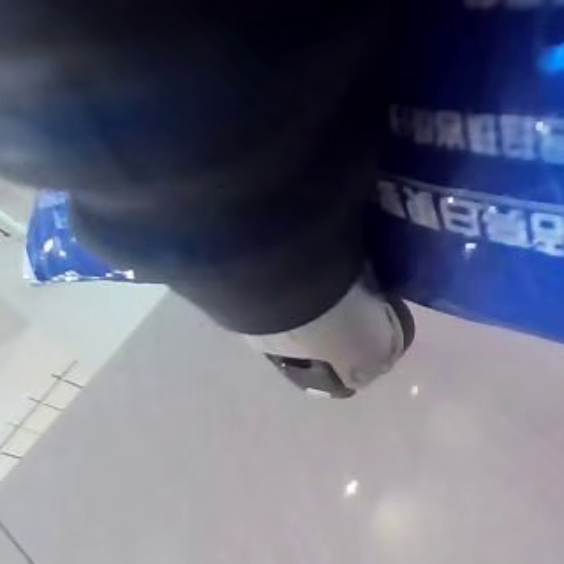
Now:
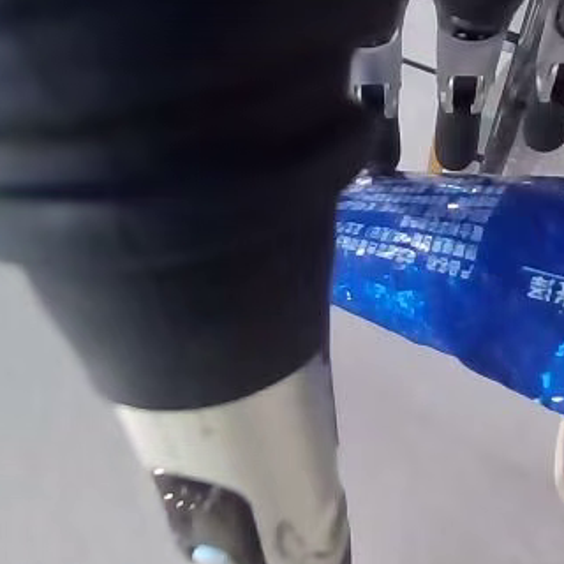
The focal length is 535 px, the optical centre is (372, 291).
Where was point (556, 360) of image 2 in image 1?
moved
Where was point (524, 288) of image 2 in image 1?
moved
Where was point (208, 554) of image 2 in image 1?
moved
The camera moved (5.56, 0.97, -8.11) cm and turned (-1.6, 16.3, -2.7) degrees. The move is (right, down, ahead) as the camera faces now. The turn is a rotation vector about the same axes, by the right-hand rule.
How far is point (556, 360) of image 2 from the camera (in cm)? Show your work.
Match in image 1: it moved, so can't triangulate
Depth by eye ≈ 8.9 cm
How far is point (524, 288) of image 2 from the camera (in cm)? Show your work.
Match in image 1: it moved, so can't triangulate
Depth by eye ≈ 9.3 cm
